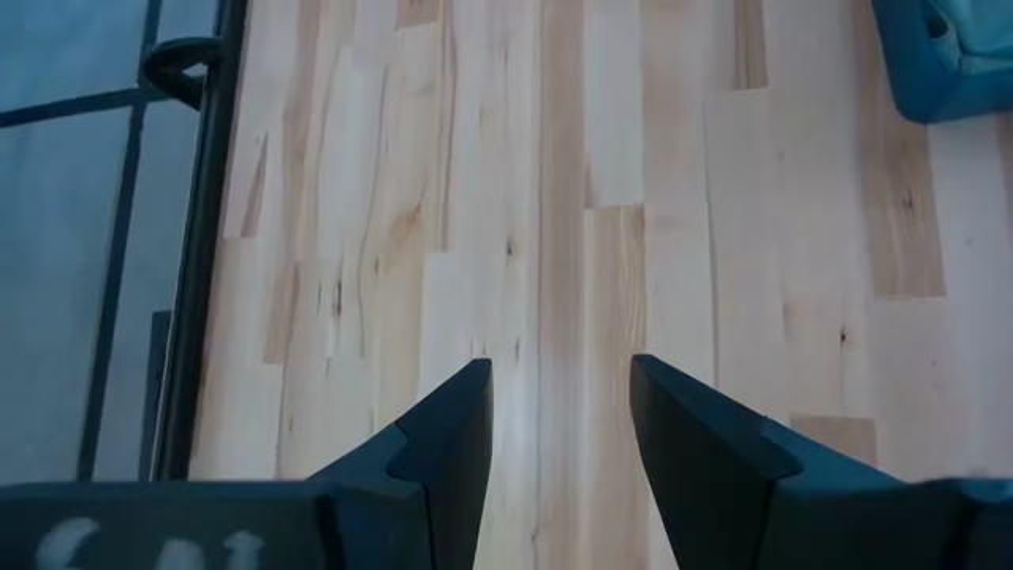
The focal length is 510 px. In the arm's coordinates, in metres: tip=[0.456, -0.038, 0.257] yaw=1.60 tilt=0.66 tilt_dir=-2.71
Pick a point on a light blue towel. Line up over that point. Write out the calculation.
Light blue towel: at (972, 26)
Going straight down, the gripper lands at: (640, 408)
Offset right in the image ≈ 0.195 m
Offset up in the image ≈ 0.200 m
Image right, in the arm's axes = (cos(yaw), sin(yaw)) = (cos(1.60), sin(1.60)) = (-0.029, 1.000)
Image up, in the arm's axes = (-sin(yaw), cos(yaw)) = (-1.000, -0.029)
Move = offset right · image right + offset up · image up = 0.195 · (-0.029, 1.000) + 0.200 · (-1.000, -0.029) = (-0.206, 0.189) m
Goal = tip + move = (0.456, -0.038) + (-0.206, 0.189) = (0.250, 0.151) m
Distance to move = √((-0.206)² + 0.189²) = 0.280 m
Lined up before the move (within 0.02 m)? 0.280 ≥ 0.02, so no
